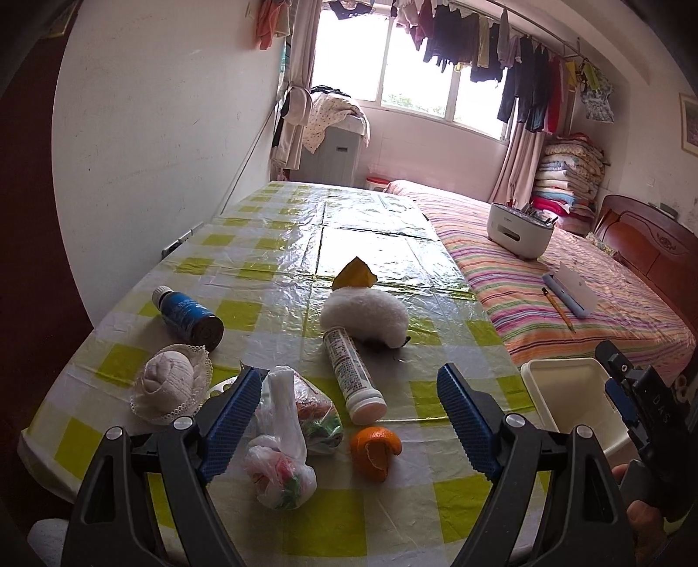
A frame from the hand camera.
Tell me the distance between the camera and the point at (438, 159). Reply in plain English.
The estimated depth of the point at (438, 159) from the camera is 2.421 m.
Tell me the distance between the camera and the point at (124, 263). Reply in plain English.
The estimated depth of the point at (124, 263) from the camera is 0.466 m.
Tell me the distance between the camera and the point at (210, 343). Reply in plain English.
The estimated depth of the point at (210, 343) from the camera is 0.245 m.
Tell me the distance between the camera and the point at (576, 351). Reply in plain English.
The estimated depth of the point at (576, 351) from the camera is 0.359 m.
